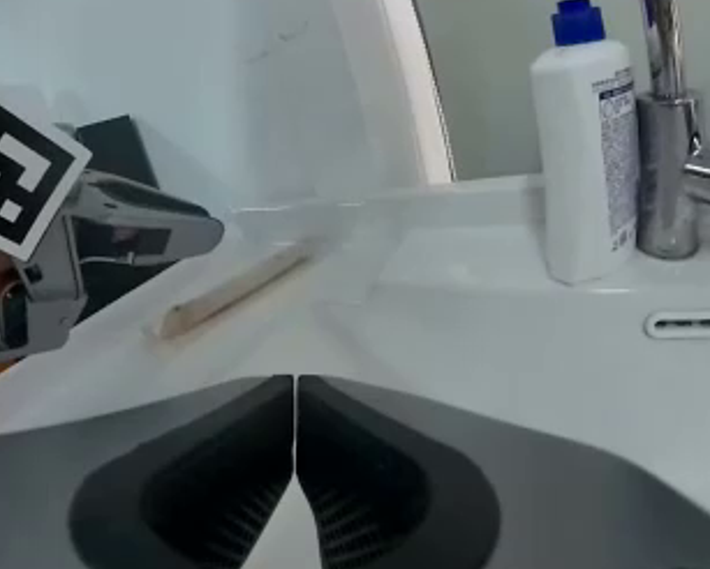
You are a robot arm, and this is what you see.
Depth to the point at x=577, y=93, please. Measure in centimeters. Close to 15.4 cm.
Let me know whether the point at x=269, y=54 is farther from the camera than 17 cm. yes
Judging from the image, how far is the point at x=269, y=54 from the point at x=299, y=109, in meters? It's about 0.079 m.
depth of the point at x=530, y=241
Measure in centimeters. It's roughly 27.6 cm from the lens.
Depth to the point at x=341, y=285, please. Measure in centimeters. 33.8 cm, roughly.
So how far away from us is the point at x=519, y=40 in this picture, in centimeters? 32.7 cm.
